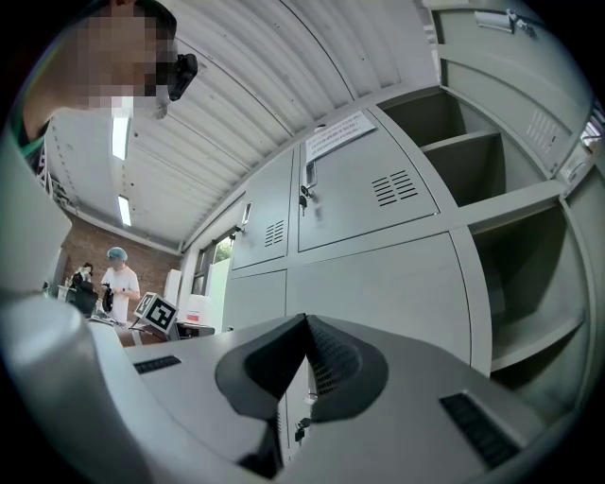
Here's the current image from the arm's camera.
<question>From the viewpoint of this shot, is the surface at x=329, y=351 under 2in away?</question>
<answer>No</answer>
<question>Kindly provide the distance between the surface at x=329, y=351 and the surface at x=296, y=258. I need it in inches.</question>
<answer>9.0</answer>
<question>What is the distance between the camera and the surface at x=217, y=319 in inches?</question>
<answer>76.5</answer>
